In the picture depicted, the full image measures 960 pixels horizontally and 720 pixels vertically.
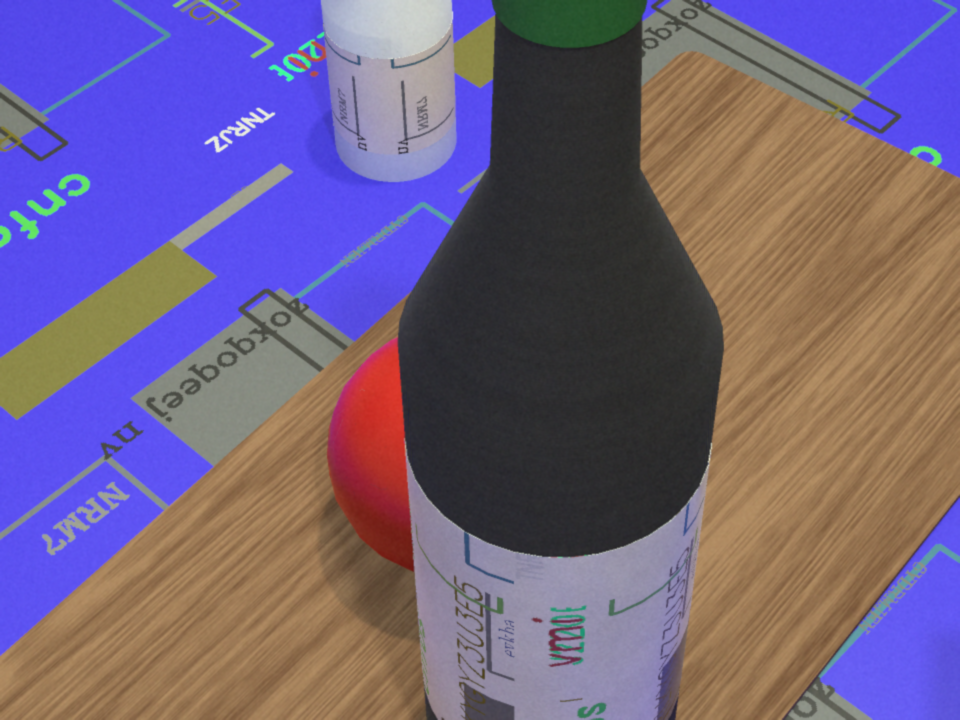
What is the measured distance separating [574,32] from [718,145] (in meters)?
0.408

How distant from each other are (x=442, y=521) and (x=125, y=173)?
1.138ft

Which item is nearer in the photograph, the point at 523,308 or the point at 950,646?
the point at 523,308

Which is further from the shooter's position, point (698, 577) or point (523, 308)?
point (698, 577)

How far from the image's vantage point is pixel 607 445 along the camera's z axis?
39.8 centimetres

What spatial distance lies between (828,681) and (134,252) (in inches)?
12.29

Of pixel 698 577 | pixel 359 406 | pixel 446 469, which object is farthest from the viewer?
pixel 698 577

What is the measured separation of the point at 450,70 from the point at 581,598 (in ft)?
1.048

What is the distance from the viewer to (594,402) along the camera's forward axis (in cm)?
39.3

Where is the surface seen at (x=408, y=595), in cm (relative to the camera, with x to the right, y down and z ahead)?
(-2.4, 7.7, 59.8)

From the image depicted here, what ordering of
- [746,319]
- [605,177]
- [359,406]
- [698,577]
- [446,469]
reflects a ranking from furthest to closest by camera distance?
[746,319]
[698,577]
[359,406]
[446,469]
[605,177]

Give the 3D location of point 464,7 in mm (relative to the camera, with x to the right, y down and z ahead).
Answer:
(-7, -155, 801)

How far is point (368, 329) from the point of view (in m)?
0.674

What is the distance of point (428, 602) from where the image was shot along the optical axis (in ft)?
1.567

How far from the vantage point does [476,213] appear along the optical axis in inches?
15.27

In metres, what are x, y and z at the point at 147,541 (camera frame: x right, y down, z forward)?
(-0.112, 0.061, 0.614)

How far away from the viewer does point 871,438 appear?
0.637 m

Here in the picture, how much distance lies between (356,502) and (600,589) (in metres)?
0.144

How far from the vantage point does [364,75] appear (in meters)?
0.689

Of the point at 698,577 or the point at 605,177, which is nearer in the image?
the point at 605,177

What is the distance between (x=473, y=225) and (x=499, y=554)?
0.086 meters

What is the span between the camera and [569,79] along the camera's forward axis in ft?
1.134

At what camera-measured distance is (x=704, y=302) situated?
1.352ft
